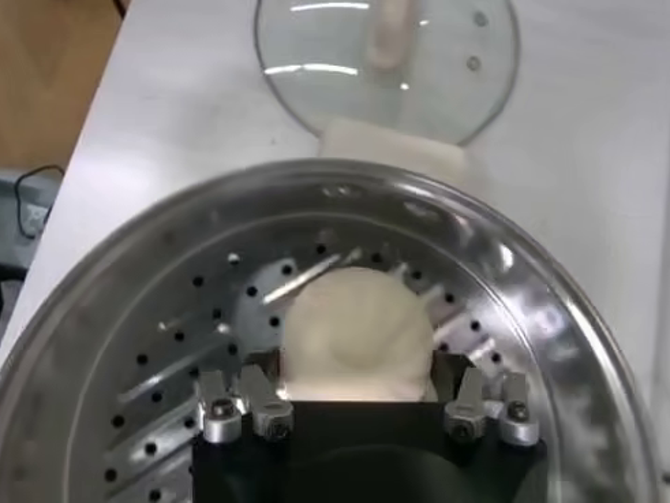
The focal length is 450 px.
The actual distance between the spot at pixel (x=380, y=368) and the tray at (x=187, y=369) is close to 11.4cm.
Of the spot at pixel (x=404, y=151) and the spot at pixel (x=594, y=341), the more remote from the camera is the spot at pixel (x=404, y=151).
Measured in 3D, the distance from the spot at pixel (x=366, y=282) to the spot at pixel (x=489, y=446) is 10.9cm.
